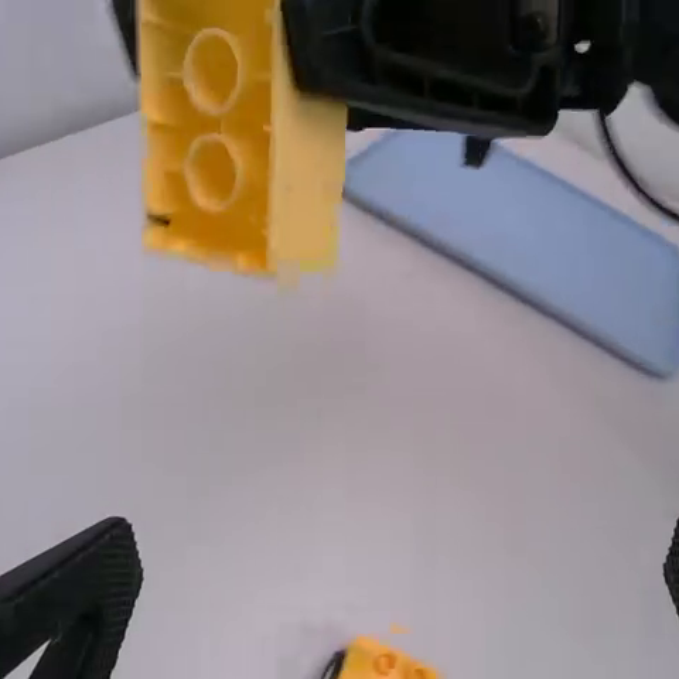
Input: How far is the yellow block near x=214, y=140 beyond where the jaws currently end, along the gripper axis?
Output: 26 mm
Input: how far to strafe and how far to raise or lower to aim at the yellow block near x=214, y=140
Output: Left by 31 mm, up by 63 mm
